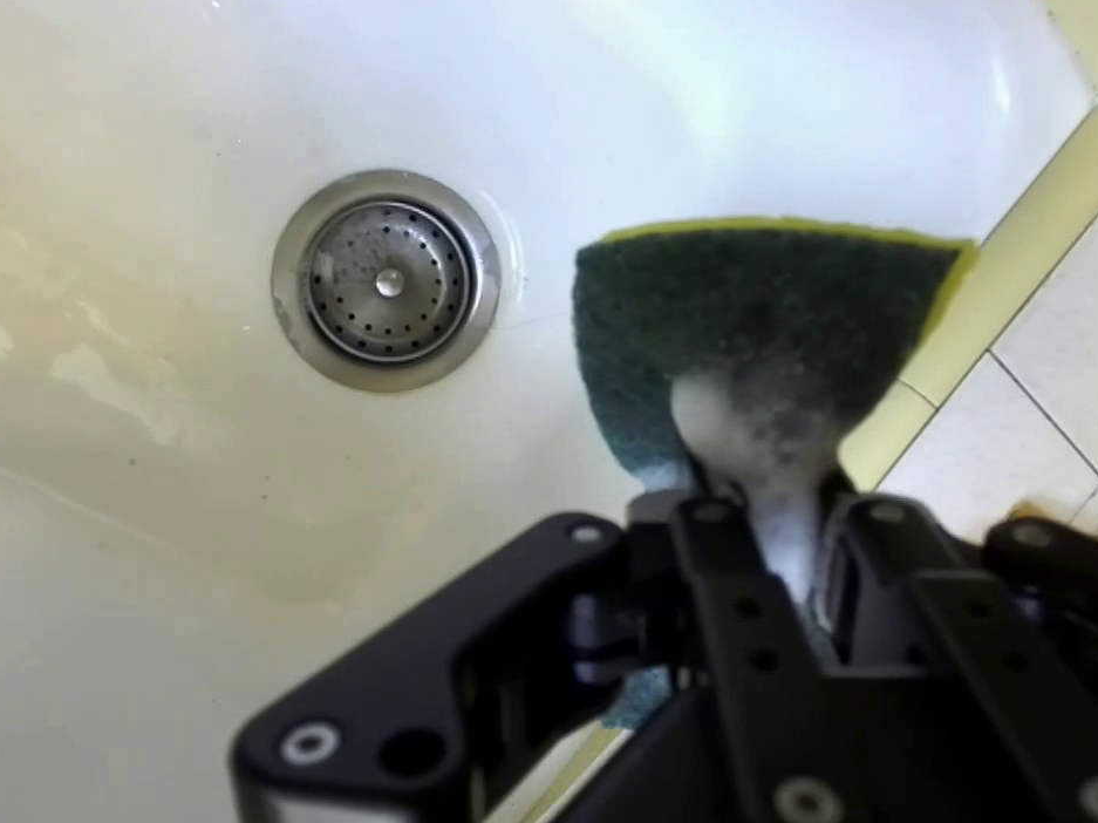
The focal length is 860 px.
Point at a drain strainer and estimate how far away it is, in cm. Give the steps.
Pixel: (386, 256)
Endpoints: (272, 281), (497, 281)
Apparent span = 497 − 272 = 225 px
True span ≈ 11.0 cm
Depth = focal length × true span / apparent span = 860 × 11.0 / 225 = 42.0 cm
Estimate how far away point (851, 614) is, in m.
0.133
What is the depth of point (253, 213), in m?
0.396
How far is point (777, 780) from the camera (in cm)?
7.2
